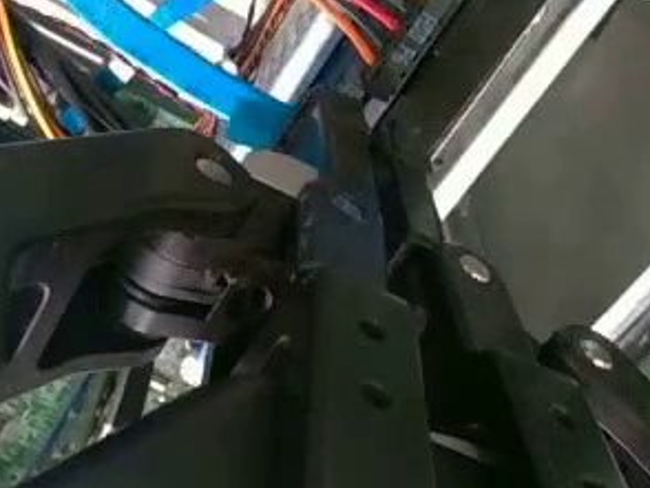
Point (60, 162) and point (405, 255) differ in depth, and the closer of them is point (60, 162).
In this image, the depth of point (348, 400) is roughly 8.0 cm.
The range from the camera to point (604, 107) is 26.2 cm.
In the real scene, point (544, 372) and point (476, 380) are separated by 0.8 cm, point to point.
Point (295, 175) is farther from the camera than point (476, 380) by 2.4 cm.
